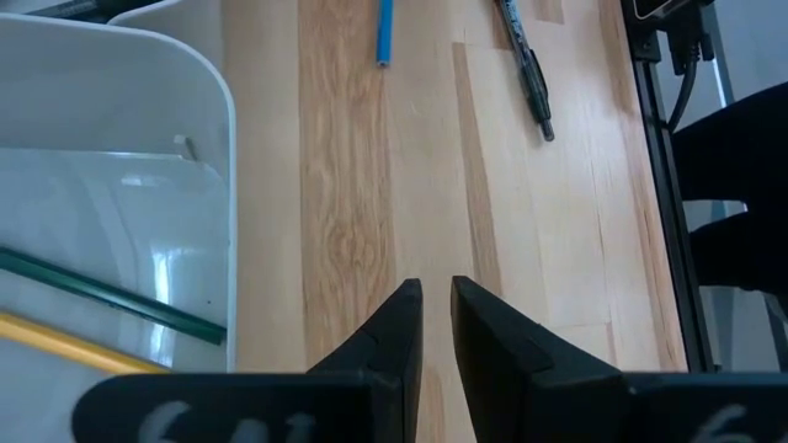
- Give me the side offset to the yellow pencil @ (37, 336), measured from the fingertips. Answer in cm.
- Left: 14.5 centimetres.
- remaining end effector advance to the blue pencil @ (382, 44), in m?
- 0.148 metres.
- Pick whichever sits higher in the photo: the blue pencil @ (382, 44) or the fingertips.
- The blue pencil @ (382, 44).
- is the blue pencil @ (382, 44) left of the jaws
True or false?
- True.
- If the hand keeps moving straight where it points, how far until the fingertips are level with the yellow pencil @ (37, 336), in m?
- 0.027 metres.
